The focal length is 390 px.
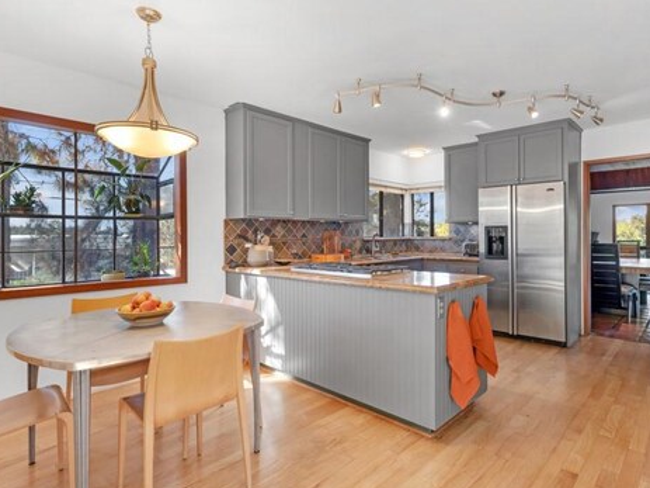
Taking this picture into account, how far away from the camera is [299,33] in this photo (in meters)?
2.42

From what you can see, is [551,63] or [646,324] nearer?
[551,63]

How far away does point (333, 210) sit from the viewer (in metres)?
4.50

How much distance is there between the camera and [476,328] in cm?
250

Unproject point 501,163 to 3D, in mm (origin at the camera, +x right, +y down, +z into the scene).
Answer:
(2067, -931, 4467)

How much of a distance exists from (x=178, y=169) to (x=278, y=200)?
0.96m

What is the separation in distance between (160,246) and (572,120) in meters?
4.44

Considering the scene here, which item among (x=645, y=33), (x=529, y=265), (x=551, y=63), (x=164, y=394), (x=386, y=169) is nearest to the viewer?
(x=164, y=394)

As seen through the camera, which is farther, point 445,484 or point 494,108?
point 494,108

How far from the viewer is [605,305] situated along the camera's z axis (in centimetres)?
555

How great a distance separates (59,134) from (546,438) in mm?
4476

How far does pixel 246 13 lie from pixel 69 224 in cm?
248

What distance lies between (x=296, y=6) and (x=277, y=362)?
2681 mm

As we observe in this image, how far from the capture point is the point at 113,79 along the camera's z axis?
3.21 meters

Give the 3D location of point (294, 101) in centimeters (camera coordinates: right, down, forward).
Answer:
(-28, -131, 365)

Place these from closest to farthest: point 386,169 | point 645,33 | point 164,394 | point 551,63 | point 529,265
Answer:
point 164,394
point 645,33
point 551,63
point 529,265
point 386,169

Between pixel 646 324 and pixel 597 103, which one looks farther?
pixel 646 324

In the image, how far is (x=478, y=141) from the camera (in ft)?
15.7

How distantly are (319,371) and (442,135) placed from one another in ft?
10.8

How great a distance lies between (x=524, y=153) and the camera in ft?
14.1

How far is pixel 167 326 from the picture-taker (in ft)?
6.54

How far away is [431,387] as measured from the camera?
2.29m

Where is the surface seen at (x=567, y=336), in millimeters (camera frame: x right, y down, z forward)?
(2567, 977, 4020)
